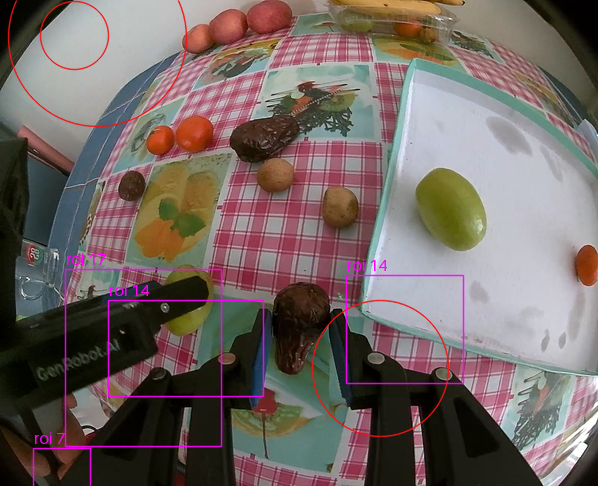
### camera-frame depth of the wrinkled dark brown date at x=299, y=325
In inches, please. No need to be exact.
4 in.

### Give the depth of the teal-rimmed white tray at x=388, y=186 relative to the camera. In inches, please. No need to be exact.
5 in.

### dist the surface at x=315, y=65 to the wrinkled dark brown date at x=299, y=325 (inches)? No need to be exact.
10 in.

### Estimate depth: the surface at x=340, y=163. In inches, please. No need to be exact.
6 in.

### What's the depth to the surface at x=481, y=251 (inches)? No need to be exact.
5 in.

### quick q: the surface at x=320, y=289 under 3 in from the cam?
No.

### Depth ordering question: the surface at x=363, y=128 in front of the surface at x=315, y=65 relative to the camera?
Yes.

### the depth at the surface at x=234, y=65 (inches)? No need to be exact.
9 in.

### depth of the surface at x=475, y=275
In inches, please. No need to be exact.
5 in.

